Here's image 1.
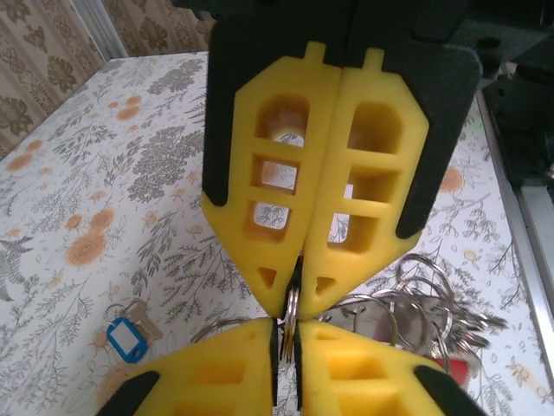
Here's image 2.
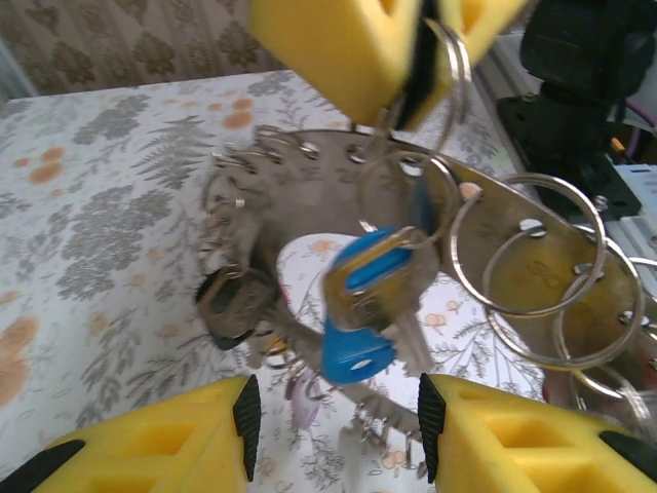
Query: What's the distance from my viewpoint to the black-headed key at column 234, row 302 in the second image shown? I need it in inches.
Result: 5.2 inches
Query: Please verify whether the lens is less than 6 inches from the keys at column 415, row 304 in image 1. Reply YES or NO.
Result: NO
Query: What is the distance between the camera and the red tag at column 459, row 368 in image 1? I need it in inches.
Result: 9.1 inches
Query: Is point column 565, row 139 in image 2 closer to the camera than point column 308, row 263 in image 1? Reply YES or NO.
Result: NO
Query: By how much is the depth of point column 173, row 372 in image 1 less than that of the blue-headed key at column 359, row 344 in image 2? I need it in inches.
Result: 1.5 inches
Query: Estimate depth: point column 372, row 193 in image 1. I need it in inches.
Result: 3.4 inches
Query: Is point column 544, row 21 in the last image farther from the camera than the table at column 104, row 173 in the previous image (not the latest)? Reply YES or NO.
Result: NO
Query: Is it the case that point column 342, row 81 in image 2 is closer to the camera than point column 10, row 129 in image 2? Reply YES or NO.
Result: YES
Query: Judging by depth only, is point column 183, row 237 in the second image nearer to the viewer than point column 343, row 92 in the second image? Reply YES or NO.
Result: NO
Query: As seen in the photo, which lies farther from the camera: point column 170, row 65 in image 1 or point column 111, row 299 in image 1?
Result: point column 170, row 65 in image 1
